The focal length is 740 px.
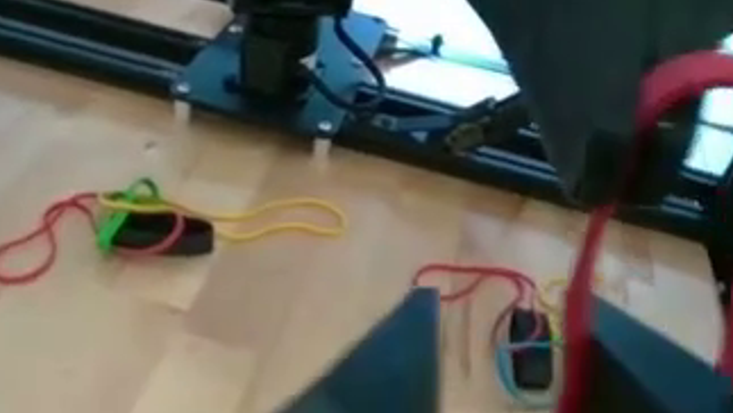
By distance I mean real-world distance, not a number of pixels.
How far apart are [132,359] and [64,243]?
0.313ft

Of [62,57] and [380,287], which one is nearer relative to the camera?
[380,287]

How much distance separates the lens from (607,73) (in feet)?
0.25

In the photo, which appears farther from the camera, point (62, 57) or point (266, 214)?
point (62, 57)

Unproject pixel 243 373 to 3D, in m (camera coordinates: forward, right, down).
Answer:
(0.388, -0.063, 0.087)

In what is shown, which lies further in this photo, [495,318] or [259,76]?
[259,76]

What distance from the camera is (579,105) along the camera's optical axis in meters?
0.08

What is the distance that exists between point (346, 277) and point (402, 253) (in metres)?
0.05

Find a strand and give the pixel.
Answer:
(568, 391)

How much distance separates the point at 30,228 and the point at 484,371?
27.7 centimetres

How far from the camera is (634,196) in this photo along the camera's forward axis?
7.7 cm

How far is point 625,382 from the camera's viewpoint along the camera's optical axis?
76 millimetres

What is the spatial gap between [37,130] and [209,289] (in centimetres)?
18.8

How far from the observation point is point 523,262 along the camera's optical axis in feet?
1.62

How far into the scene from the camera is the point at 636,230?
1.792 feet

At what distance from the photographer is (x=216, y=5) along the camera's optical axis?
684 millimetres

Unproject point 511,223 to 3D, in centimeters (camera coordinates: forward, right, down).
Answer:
(52.5, 10.5, 1.2)

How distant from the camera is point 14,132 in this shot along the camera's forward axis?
1.664 ft
